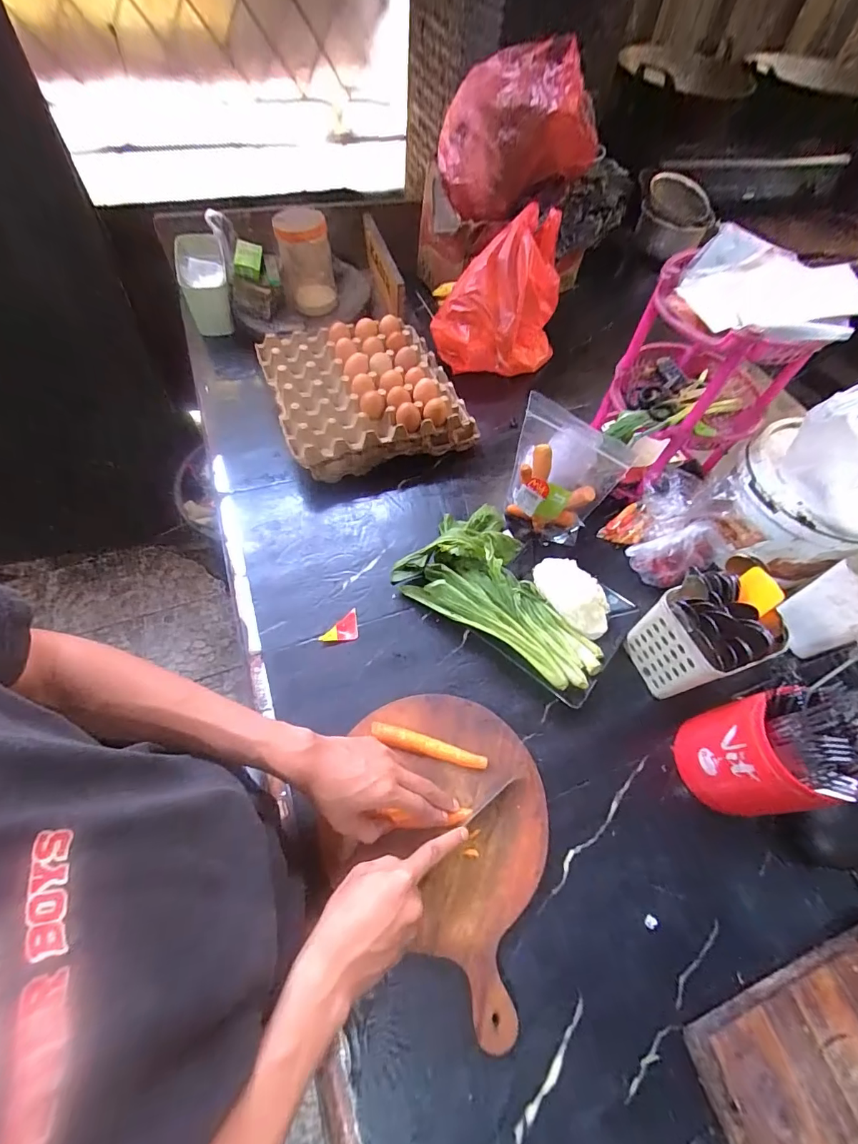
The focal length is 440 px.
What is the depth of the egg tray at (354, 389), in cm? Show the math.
Edges: (280, 428), (453, 384)
True span ~ 32.5 cm
Span in the image = sqrt((453 - 280)**2 + (428 - 384)**2) = 179 px
Distance = focal length * true span / span in the image = 440 * 32.5 / 179 = 79.9 cm
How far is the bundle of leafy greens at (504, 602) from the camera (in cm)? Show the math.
Edges: (412, 552), (602, 667)
True span ~ 32.1 cm
Span in the image = sqrt((602 - 412)**2 + (667 - 552)**2) = 222 px
Distance = focal length * true span / span in the image = 440 * 32.1 / 222 = 63.6 cm
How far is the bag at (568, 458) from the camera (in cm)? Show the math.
Edges: (585, 422), (522, 526)
True span ~ 18.4 cm
Span in the image = sqrt((585 - 522)**2 + (526 - 422)**2) = 122 px
Distance = focal length * true span / span in the image = 440 * 18.4 / 122 = 66.4 cm
